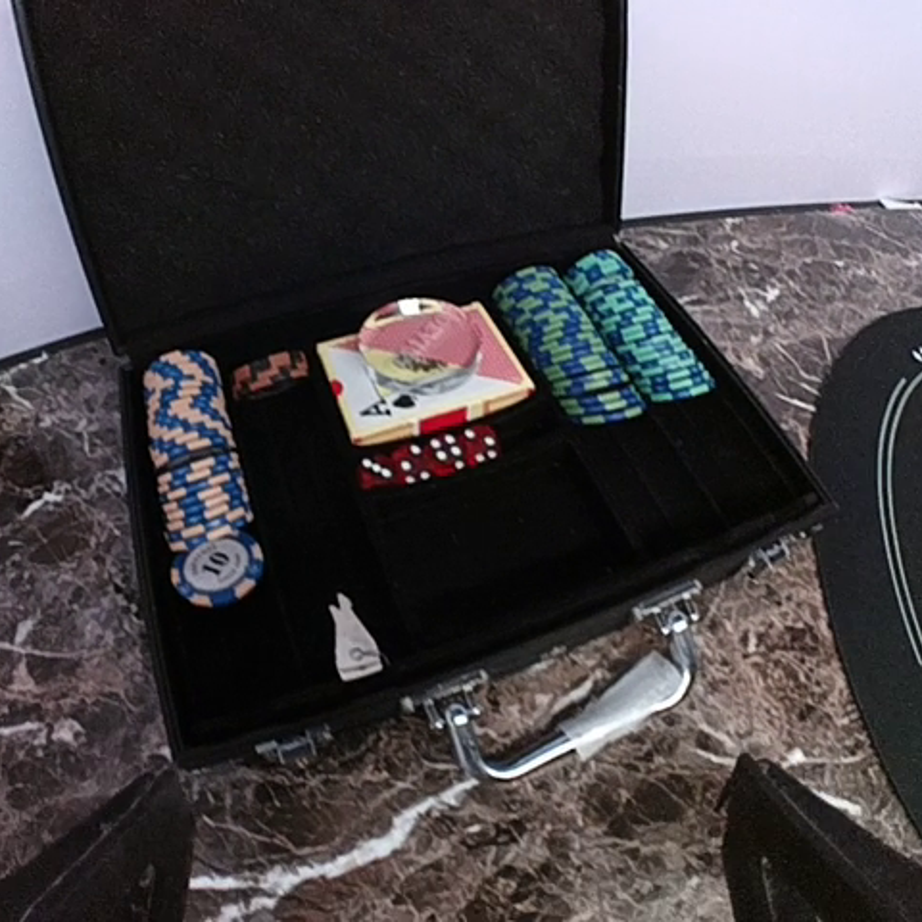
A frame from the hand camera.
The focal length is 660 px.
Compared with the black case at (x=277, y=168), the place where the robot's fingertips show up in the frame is lower.
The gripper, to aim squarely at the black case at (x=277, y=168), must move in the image up.
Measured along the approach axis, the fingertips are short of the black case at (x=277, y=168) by 259 millimeters.
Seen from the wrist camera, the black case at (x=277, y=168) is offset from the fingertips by 84 millimeters to the left.
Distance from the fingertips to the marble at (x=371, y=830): 154 millimeters.
